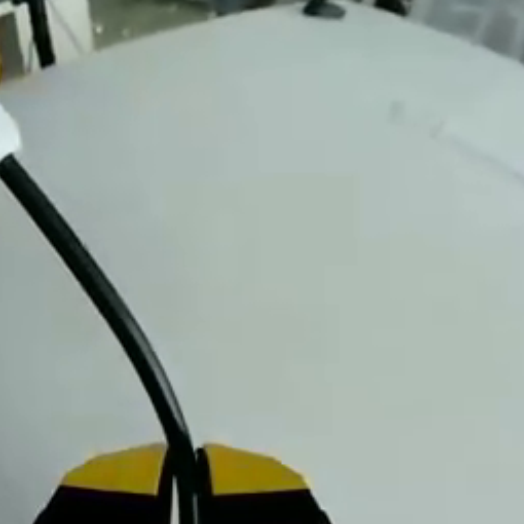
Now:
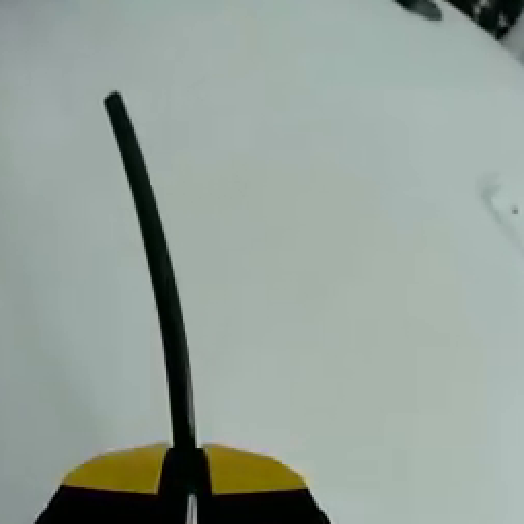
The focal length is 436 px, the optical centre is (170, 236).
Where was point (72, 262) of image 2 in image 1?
[104, 193]
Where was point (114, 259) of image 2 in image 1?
[130, 187]
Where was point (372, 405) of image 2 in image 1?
[326, 222]
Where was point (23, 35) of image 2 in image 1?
[31, 100]
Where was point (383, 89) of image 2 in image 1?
[296, 70]
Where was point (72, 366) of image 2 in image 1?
[118, 238]
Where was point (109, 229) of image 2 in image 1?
[123, 175]
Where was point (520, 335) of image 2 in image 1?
[445, 175]
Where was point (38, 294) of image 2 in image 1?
[87, 212]
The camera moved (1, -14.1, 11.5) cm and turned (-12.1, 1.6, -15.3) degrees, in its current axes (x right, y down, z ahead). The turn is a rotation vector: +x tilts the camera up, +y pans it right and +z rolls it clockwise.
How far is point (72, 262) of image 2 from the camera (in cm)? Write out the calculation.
In image 1: (104, 193)
Lens distortion: small
Corrected for the turn = (104, 193) rotated by (12.1, -1.6, 15.3) degrees = (115, 78)
Parallax in y = 78 - 262 = -184 px
Pixels from centre = 78 - 236 = -158 px
Depth = (focal length × move down - pixels from centre × move ahead) / parallax = (436 × (-14.1) - (-158) × 11.5) / (-184) = (-6147.6 - (-1817)) / (-184) = -4330.6 / (-184) = 23.5 cm
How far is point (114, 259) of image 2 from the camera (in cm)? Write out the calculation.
In image 1: (130, 187)
Lens distortion: small
Corrected for the turn = (130, 187) rotated by (12.1, -1.6, 15.3) degrees = (143, 80)
Parallax in y = 80 - 259 = -179 px
Pixels from centre = 80 - 236 = -156 px
Depth = (focal length × move down - pixels from centre × move ahead) / parallax = (436 × (-14.1) - (-156) × 11.5) / (-179) = (-6147.6 - (-1794)) / (-179) = -4353.6 / (-179) = 24.3 cm
